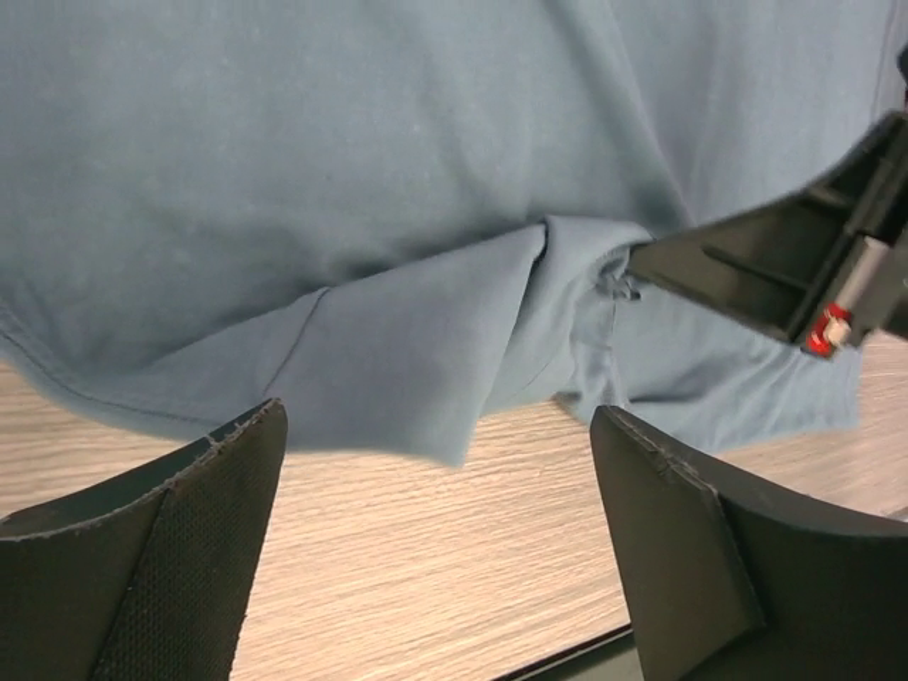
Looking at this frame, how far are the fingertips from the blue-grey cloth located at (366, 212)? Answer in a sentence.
The straight-line distance between the gripper tips and the blue-grey cloth located at (366, 212) is 0.11 m.
